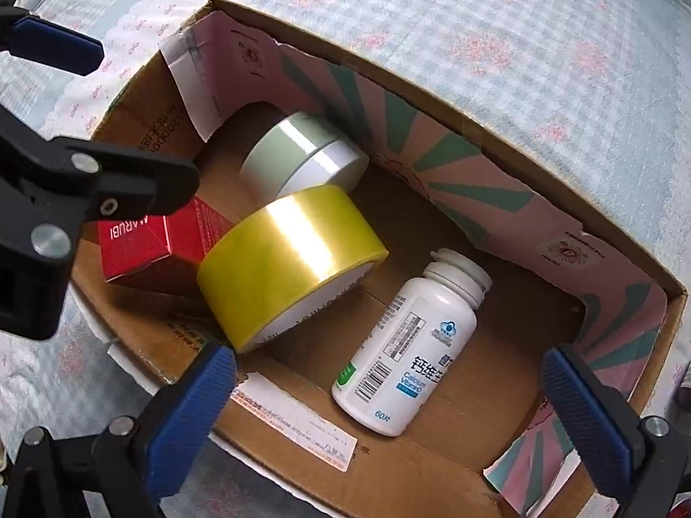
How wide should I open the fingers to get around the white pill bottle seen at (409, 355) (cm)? 4.6 centimetres
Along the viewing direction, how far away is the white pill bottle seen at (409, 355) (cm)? 17.8 centimetres
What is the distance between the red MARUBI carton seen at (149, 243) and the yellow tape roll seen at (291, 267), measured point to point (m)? 0.063 metres
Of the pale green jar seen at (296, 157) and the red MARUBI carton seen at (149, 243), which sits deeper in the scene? the pale green jar
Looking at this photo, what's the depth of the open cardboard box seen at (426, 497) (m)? 0.149 metres
